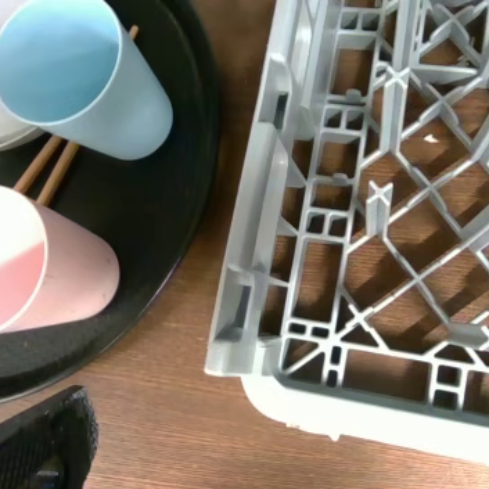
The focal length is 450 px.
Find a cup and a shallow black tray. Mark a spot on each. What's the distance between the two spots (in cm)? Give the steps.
Cup: pixel (14, 270), depth ≈ 28.1 cm
Shallow black tray: pixel (137, 200), depth ≈ 30.8 cm
Offset in the image plane ≈ 8.3 cm
Depth offset = 30.8 - 28.1 = 2.7 cm
Total distance = √(offset in the image plane² + depth offset²) = √(8.3² + 2.7²) = 8.7 cm
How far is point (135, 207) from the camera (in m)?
0.308
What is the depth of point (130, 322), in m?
0.278
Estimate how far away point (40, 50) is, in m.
0.258
